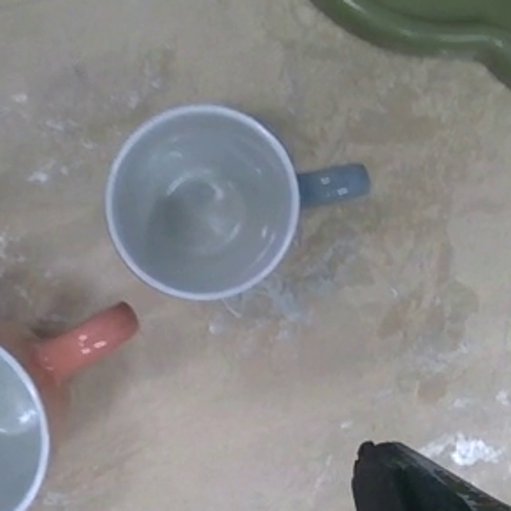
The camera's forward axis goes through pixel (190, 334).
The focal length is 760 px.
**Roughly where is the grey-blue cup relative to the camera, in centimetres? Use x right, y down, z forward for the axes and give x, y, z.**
(0.7, -6.0, 34.4)

